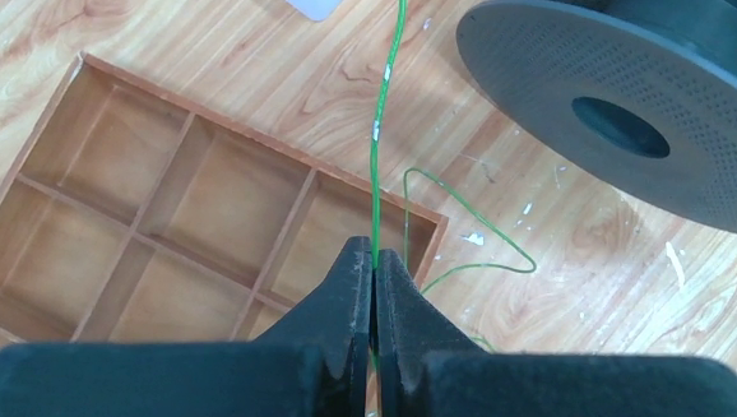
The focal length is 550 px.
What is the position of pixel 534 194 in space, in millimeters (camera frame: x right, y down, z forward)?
(115, -10, 380)

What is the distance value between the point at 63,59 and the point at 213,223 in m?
0.170

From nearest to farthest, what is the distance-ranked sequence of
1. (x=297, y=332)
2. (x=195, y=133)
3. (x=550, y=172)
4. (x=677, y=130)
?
(x=297, y=332) → (x=677, y=130) → (x=195, y=133) → (x=550, y=172)

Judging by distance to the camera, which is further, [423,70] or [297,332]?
[423,70]

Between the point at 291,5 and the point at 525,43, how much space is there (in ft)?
0.729

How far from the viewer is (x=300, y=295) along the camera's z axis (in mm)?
370

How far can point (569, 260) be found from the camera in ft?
1.223

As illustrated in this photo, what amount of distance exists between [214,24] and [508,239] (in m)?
0.262

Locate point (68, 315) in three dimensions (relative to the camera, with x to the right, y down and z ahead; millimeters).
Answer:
(-201, 72, 372)

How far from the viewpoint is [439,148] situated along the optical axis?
386 millimetres

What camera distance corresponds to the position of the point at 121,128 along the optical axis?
0.388 m

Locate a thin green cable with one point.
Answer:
(385, 79)

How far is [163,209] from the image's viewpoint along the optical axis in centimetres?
36.3

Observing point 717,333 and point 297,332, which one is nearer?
point 297,332

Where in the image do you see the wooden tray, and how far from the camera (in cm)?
(145, 207), 33.7 cm

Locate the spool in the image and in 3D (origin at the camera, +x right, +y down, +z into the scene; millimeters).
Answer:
[657, 66], at (107, -52, 199)

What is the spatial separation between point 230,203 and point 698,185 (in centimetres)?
28.0

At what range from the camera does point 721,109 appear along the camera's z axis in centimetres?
19.9

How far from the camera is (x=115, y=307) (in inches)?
14.07

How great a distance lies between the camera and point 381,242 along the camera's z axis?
36.6 cm
